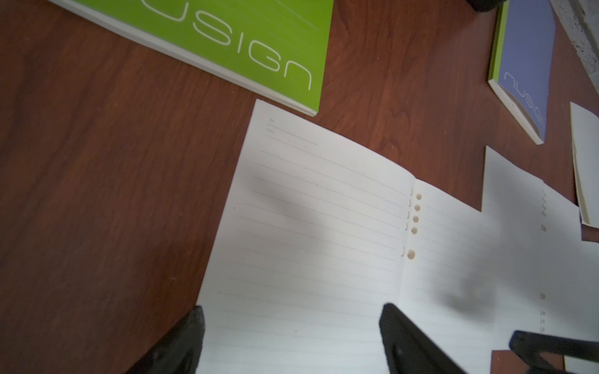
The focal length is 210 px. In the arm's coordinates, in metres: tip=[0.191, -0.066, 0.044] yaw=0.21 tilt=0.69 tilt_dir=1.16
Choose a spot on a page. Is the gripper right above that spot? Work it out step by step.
Page: pixel (302, 277)
Going straight down, the gripper lands at: (271, 283)
Gap right in the image ≈ 0.022 m
Gap up in the image ≈ 0.001 m
Image right, in the arm's axes = (cos(yaw), sin(yaw)) = (cos(0.21), sin(0.21)) = (0.978, 0.208)
Image up, in the arm's axes = (-sin(yaw), cos(yaw)) = (-0.208, 0.978)
Move = gap right * image right + gap up * image up = 0.022 * (0.978, 0.208) + 0.001 * (-0.208, 0.978) = (0.021, 0.006) m
New position = tip + move = (0.191, -0.066) + (0.021, 0.006) = (0.212, -0.060) m
Distance to move = sqrt(0.021^2 + 0.006^2) = 0.022 m
Lined up (within 0.02 m)? 0.022 >= 0.02, so no
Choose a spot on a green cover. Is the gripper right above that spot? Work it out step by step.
Green cover: pixel (284, 27)
Going straight down, the gripper lands at: (271, 283)
Gap right in the image ≈ 0.007 m
Gap up in the image ≈ 0.153 m
Image right, in the arm's axes = (cos(yaw), sin(yaw)) = (cos(0.21), sin(0.21)) = (0.978, 0.208)
Image up, in the arm's axes = (-sin(yaw), cos(yaw)) = (-0.208, 0.978)
Move = gap right * image right + gap up * image up = 0.007 * (0.978, 0.208) + 0.153 * (-0.208, 0.978) = (-0.025, 0.151) m
New position = tip + move = (0.191, -0.066) + (-0.025, 0.151) = (0.166, 0.085) m
Distance to move = sqrt((-0.025)^2 + 0.151^2) = 0.153 m
Lined up (within 0.02 m)? 0.153 >= 0.02, so no
